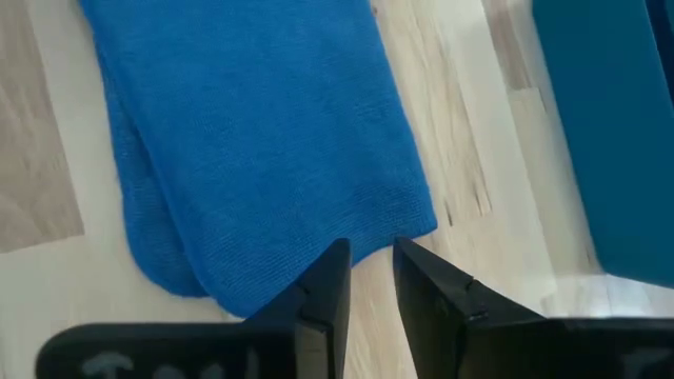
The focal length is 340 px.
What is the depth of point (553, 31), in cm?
26.2
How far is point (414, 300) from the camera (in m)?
0.091
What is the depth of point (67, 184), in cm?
13.6
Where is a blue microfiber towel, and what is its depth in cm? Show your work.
Position in the image: (268, 158)
Opposite edges: (118, 167), (401, 111)
Size in the image = sqrt((401 - 118)**2 + (167 - 111)**2) = 288 px
Physical size ~ 14.2 cm
Depth = focal length * physical size / size in the image = 340 * 14.2 / 288 = 16.8 cm
